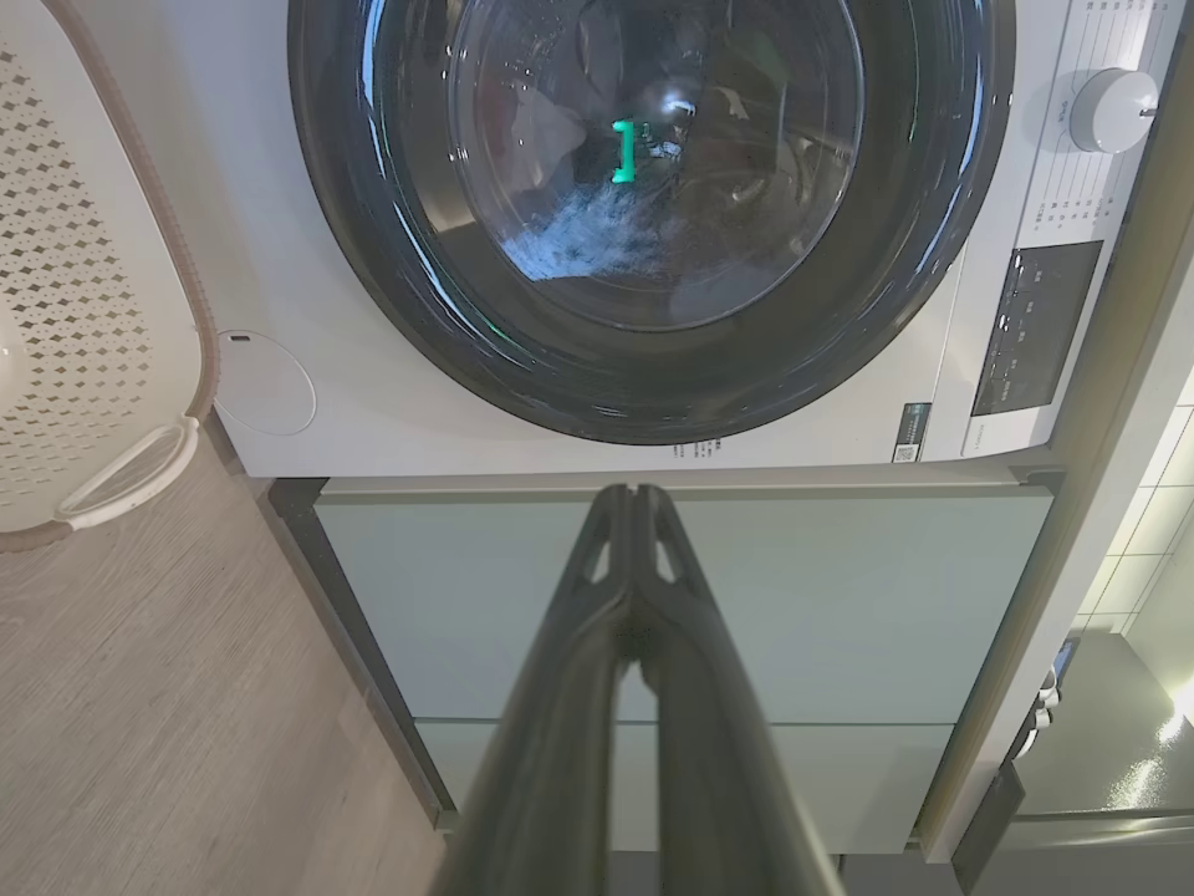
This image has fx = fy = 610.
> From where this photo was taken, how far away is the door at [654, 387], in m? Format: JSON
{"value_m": 0.516}
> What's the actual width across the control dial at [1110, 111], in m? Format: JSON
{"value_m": 0.061}
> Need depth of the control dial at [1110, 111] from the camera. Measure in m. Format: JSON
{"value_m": 0.429}
